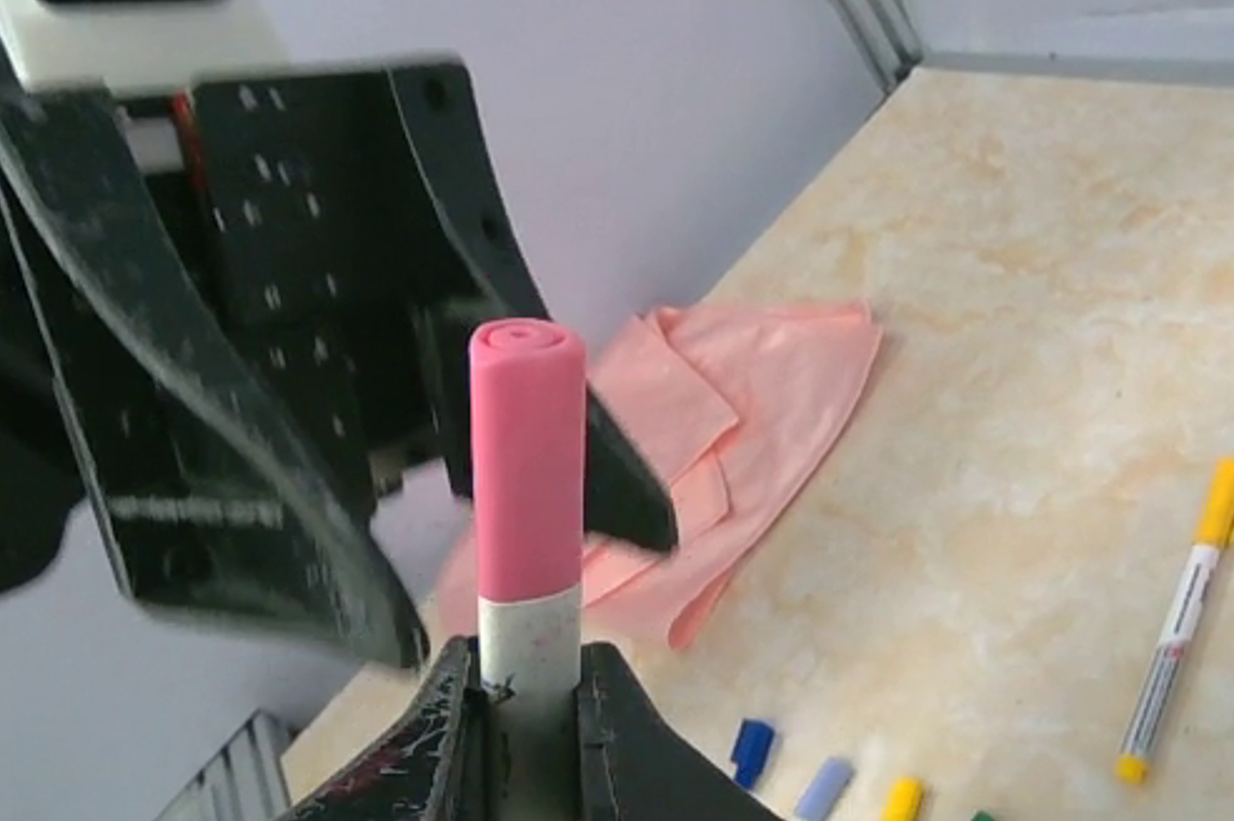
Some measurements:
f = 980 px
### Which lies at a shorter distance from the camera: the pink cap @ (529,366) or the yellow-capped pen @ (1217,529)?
the pink cap

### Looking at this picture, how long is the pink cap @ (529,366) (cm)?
approximately 3.2 centimeters

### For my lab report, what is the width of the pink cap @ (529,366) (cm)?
approximately 1.2 centimeters

